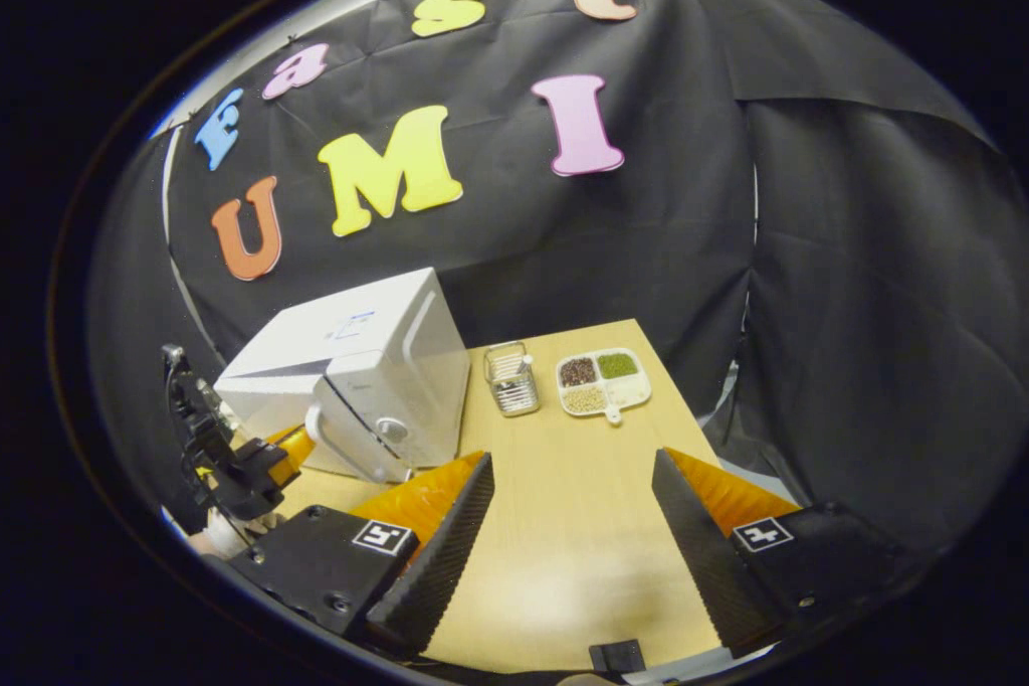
What distance separates the microwave at pixel (353, 365) from the camera? I need it in cm. No need to be exact. Format: JSON

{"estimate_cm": 32}

What would you say the width of the divided food tray at pixel (603, 385) is? I need it in cm. No need to be exact. Format: JSON

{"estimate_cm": 16}

Estimate the real-world distance between the divided food tray at pixel (603, 385) and the microwave at pixel (353, 365). I need it in cm. No need to be exact. Format: JSON

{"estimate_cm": 41}

